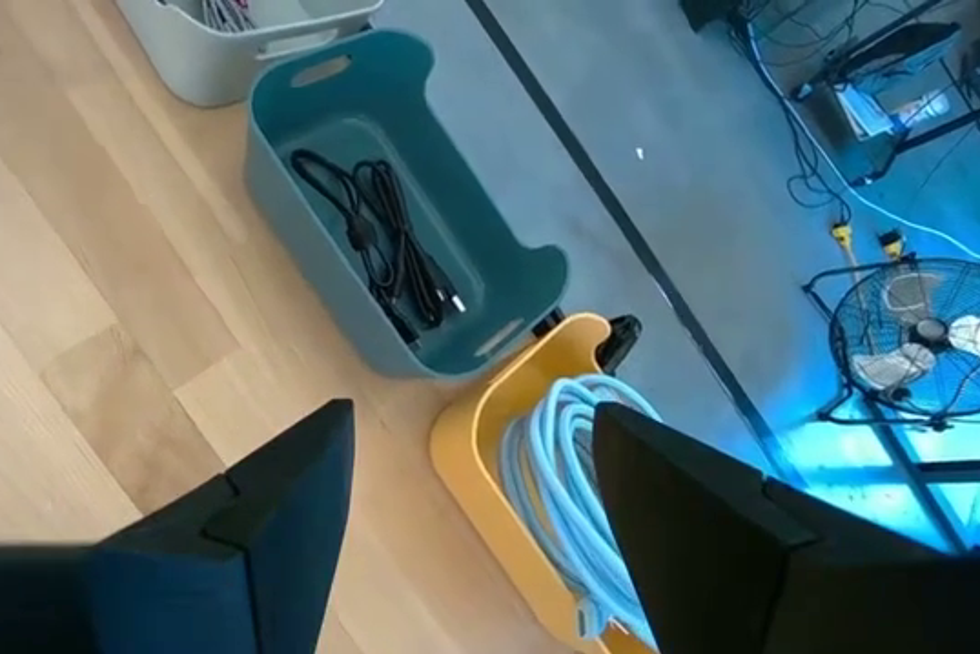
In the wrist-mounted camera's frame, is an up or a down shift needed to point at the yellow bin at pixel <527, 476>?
Down.
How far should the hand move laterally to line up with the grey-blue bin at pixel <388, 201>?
Left by 3.6 centimeters.
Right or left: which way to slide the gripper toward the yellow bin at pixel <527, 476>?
Right.
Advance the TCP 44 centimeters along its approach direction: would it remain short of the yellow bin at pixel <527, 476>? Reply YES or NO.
NO.
